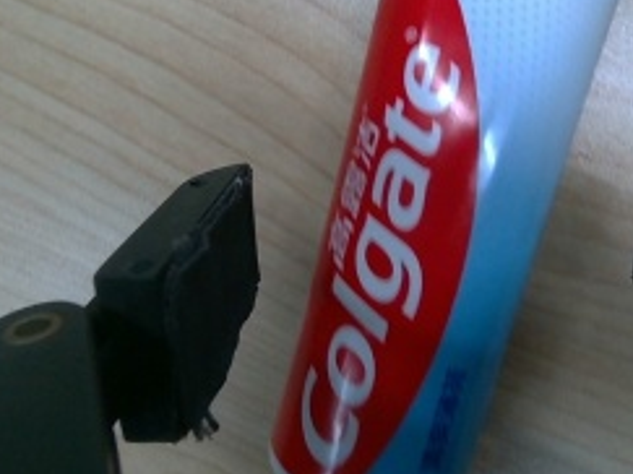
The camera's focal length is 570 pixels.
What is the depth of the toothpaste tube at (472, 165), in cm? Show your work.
True span ≈ 3.7 cm
Endpoints: (349, 132), (553, 187)
Span in the image = sqrt((553 - 349)^2 + (187 - 132)^2) = 211 px
Depth = focal length * true span / span in the image = 570 * 3.7 / 211 = 10.0 cm
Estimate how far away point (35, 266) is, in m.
0.136
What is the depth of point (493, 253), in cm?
9.4
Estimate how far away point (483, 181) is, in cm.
9.2
